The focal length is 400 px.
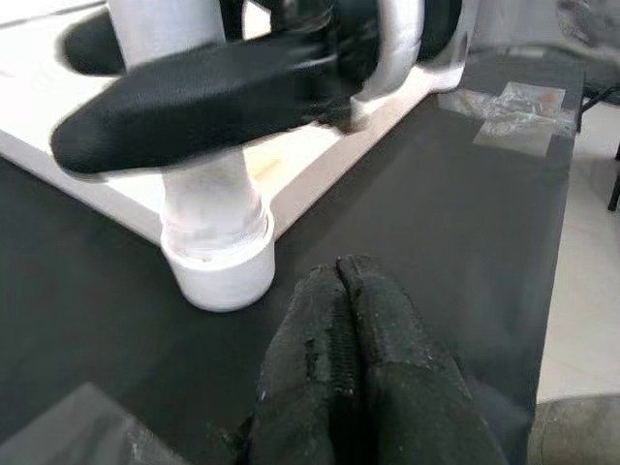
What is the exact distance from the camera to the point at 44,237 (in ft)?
0.889

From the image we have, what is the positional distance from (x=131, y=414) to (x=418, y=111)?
0.369 m

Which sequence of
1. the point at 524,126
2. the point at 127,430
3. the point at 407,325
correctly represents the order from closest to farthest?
the point at 407,325, the point at 127,430, the point at 524,126

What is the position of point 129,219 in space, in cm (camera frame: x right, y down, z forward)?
(-12.4, -0.8, 26.3)

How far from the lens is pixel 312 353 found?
0.063 meters

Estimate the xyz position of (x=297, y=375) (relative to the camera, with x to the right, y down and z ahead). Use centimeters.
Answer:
(-0.2, 2.2, 6.0)

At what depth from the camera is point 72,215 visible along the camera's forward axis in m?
0.286

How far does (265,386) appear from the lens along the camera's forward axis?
0.202 feet

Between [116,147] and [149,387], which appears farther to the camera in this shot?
[149,387]

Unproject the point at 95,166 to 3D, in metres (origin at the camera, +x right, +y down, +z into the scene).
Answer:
(-0.050, -0.015, 0.090)

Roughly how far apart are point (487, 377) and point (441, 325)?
35 mm

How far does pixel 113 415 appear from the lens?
0.188m

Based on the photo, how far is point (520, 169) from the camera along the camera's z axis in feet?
1.104

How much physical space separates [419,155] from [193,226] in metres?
0.233

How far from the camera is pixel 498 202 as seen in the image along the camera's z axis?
0.990 ft

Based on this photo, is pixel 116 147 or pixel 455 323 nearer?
pixel 116 147

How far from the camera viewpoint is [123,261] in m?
0.253

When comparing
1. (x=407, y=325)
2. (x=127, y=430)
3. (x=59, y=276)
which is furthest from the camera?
(x=59, y=276)

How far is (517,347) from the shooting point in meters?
0.211

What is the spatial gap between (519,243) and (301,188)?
155mm

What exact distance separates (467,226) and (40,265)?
0.293 metres

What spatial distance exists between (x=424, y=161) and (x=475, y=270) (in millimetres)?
127

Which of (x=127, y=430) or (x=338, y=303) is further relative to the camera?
(x=127, y=430)
